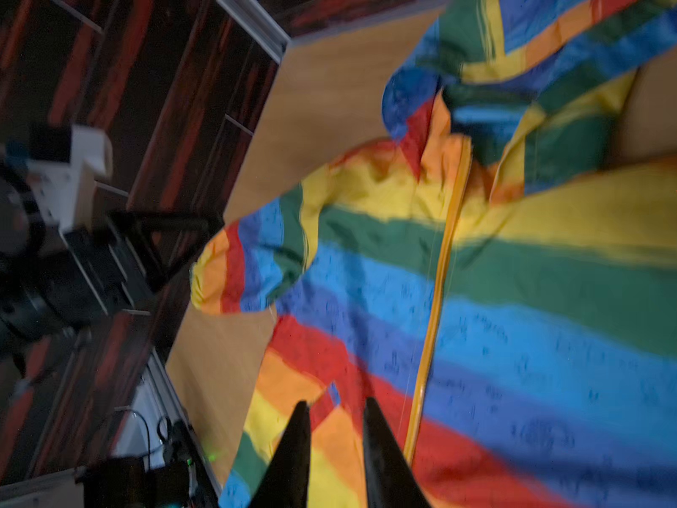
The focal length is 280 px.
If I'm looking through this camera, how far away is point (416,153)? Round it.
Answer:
30 cm.
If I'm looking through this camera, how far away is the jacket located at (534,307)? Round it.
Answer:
22 cm.
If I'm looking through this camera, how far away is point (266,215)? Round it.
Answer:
49 cm.
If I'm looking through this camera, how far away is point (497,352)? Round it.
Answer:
24 cm.
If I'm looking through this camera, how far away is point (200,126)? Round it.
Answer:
59 cm.
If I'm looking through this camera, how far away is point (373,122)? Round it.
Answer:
40 cm.
